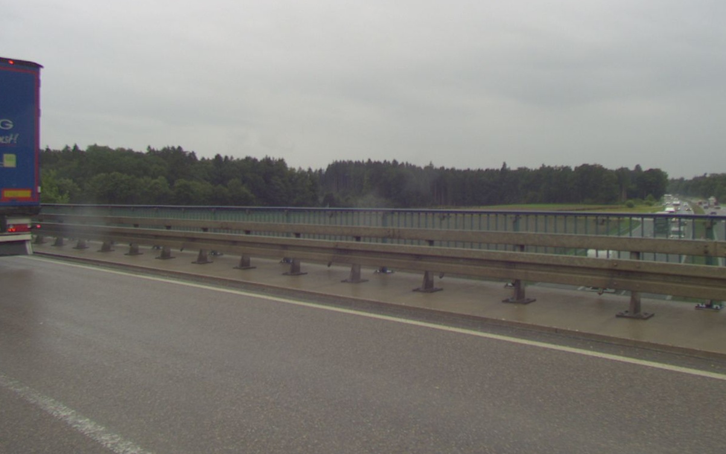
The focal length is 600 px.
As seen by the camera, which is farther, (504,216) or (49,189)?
(49,189)

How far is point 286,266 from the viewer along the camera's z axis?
36.0ft

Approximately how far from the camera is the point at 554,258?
21.8 feet

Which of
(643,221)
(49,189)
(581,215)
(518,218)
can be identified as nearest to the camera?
(643,221)

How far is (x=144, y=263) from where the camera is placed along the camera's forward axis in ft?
39.2

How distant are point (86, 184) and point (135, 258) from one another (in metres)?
2.28

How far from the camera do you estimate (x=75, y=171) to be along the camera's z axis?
1142 cm

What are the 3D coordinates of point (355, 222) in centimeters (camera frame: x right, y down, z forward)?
(-13, -8, 1002)

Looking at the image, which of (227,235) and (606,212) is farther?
(227,235)

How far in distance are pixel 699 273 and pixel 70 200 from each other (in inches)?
411

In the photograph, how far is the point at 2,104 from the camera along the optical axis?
1057 centimetres

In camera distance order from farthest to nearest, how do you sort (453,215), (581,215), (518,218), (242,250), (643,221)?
(242,250)
(453,215)
(518,218)
(581,215)
(643,221)

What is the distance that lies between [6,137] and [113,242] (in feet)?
11.1

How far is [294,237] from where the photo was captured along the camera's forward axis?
11.0 metres

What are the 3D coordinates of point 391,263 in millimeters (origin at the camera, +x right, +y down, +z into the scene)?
(383, 471, 8169)

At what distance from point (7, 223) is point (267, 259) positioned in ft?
15.2

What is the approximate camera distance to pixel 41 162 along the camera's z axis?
11146 mm

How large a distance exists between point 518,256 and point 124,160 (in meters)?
8.15

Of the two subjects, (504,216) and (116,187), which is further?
(116,187)

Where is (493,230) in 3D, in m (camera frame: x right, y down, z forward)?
(1.80, 0.04, 8.31)

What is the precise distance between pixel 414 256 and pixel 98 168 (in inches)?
279

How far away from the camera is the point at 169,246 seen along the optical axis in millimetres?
11880

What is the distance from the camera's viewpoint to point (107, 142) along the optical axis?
11.7 metres
